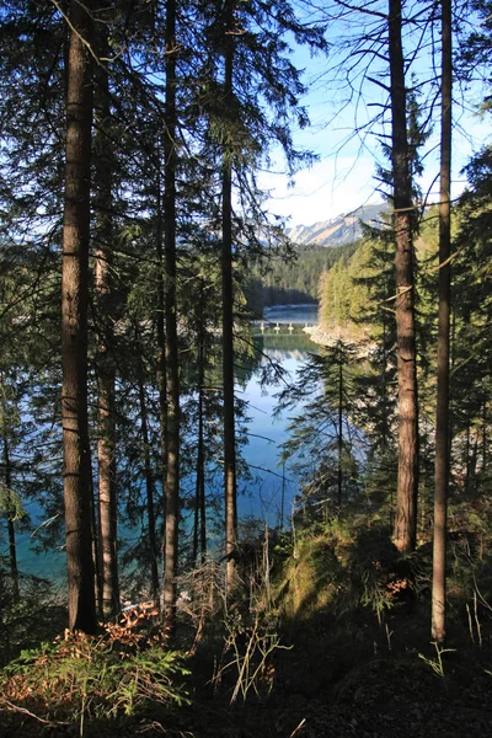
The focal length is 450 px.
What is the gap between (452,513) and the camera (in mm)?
7586

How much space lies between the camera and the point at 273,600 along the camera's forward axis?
17.7 ft

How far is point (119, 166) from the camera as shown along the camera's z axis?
5.26 m

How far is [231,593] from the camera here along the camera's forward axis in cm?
584

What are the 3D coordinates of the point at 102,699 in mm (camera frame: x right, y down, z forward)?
(-898, 2069, 2828)

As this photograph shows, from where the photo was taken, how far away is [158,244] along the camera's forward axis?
7996 millimetres

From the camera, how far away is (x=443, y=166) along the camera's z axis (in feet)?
12.7

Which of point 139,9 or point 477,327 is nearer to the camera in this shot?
point 139,9

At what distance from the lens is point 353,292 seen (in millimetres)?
40125

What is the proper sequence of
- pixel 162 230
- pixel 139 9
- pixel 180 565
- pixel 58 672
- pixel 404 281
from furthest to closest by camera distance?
pixel 180 565, pixel 162 230, pixel 404 281, pixel 139 9, pixel 58 672

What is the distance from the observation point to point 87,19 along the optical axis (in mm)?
3752

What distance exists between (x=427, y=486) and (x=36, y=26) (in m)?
9.58

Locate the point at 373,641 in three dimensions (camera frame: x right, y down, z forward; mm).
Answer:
(1271, 2721, 4508)

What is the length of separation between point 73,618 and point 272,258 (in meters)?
6.06

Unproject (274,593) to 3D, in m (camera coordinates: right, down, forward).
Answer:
(0.37, 2.90, 5.84)

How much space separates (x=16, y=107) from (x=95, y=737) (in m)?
5.44

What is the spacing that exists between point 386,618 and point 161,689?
3.25 meters

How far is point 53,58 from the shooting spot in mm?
4461

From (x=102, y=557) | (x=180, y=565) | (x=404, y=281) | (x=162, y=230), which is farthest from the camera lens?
(x=180, y=565)

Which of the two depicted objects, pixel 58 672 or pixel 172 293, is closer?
pixel 58 672

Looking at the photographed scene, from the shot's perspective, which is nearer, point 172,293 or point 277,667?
point 277,667

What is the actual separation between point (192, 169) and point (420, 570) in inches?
219

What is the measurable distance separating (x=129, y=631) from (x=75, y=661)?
0.49 meters
